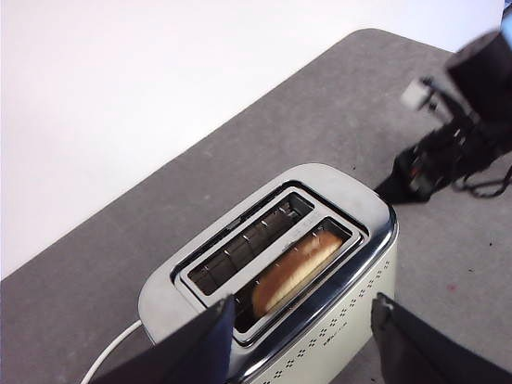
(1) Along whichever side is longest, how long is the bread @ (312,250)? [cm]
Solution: 10.4 cm
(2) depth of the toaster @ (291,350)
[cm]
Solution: 35.9 cm
